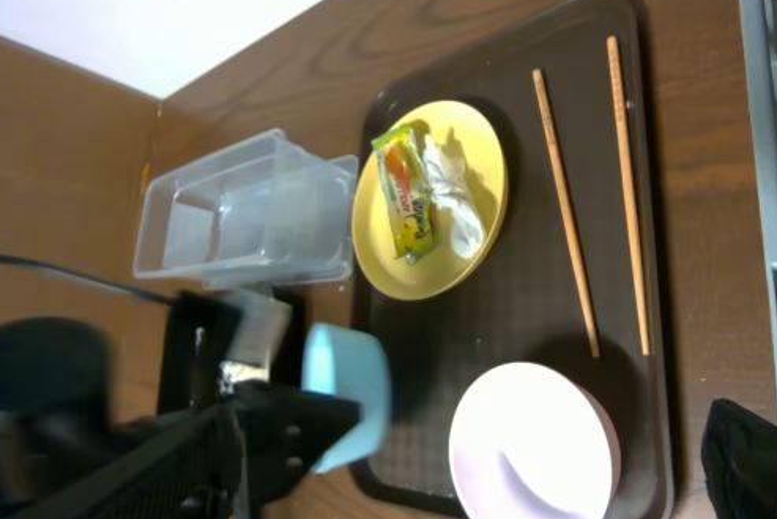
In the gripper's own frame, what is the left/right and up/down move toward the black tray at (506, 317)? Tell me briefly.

The gripper should go 3.4 cm right and 13.9 cm down.

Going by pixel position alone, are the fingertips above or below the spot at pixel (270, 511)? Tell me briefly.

The fingertips appear above the spot at pixel (270, 511) in the photo.

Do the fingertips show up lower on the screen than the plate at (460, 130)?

Yes.

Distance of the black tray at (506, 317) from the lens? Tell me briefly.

Estimated at 40.6 cm.

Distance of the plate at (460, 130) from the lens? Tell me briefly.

Estimated at 46.1 cm.

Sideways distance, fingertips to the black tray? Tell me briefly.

3.4 cm right, approximately.

